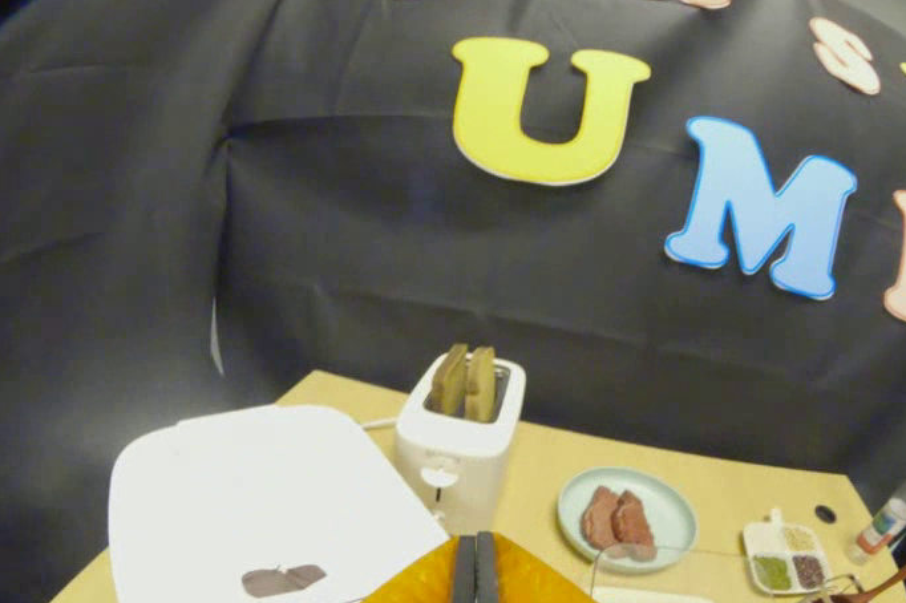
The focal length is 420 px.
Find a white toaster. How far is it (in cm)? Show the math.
Location: (451, 450)
Edges: (396, 425), (507, 454)
Size in pixels = √((507 − 396)² + (454 − 425)²) = 115 px
Actual size ≈ 14.0 cm
Depth = focal length × actual size ÷ size in pixels = 420 × 14.0 ÷ 115 = 51.1 cm
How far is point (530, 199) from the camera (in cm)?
69.5
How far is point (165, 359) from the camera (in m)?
0.78
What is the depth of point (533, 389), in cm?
84.8
